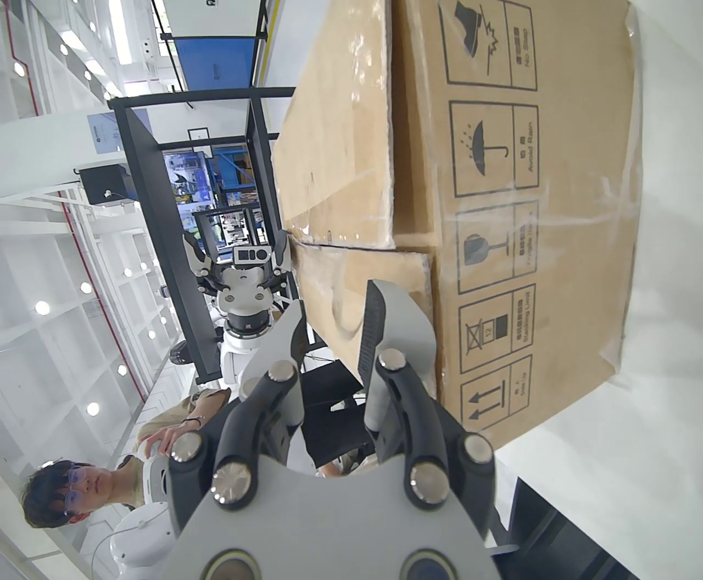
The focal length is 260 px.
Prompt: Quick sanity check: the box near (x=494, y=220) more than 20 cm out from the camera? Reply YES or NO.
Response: NO.

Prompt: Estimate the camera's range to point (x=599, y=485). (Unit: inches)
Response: 8.0 in.

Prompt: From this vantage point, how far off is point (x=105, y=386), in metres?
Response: 3.896 m.

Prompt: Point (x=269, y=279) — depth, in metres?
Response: 0.357 m.

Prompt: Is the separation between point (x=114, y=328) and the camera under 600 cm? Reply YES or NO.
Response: YES.

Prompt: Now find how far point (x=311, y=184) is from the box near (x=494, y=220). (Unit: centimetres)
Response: 13.9 cm.

